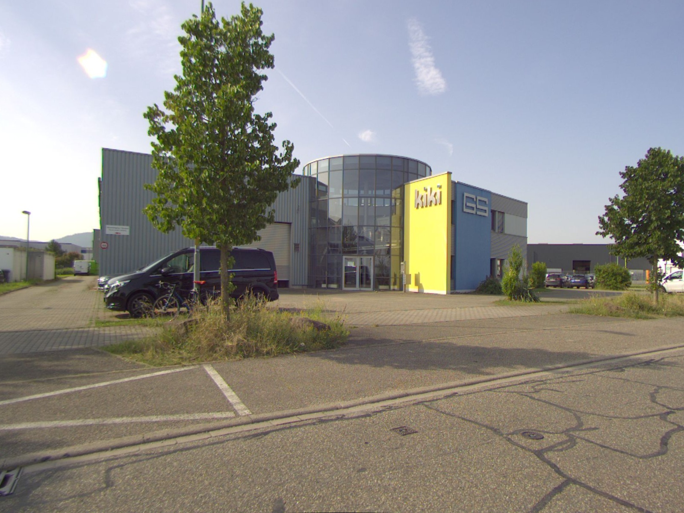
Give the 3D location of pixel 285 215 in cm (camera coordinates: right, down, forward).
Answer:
(-397, -280, 2980)

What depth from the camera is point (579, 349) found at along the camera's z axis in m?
7.83

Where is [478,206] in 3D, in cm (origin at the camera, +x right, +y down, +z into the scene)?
(935, -330, 2880)

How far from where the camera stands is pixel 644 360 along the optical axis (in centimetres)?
705

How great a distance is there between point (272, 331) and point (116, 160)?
71.7 ft

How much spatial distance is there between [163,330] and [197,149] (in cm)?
313

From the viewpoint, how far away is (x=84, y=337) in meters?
7.89

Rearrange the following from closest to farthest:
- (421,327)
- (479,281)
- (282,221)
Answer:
(421,327), (479,281), (282,221)

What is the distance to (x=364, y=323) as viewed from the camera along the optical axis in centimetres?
1019

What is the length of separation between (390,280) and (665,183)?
18352 mm

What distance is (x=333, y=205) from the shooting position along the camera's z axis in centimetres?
3754

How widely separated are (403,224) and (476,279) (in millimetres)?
6089

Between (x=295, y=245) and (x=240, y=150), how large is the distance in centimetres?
2326

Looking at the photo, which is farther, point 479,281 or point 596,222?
point 479,281

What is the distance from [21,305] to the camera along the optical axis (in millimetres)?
13714

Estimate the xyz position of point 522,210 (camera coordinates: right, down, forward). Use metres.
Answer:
(14.67, -3.54, 34.12)

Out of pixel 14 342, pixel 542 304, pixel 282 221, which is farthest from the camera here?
pixel 282 221

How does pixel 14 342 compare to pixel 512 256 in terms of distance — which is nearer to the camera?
pixel 14 342

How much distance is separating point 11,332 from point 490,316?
1120cm

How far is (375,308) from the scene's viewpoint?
13408 mm

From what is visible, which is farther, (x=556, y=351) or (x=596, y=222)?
(x=596, y=222)

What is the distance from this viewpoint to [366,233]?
33.3 m

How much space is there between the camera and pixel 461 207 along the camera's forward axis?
27.3 meters
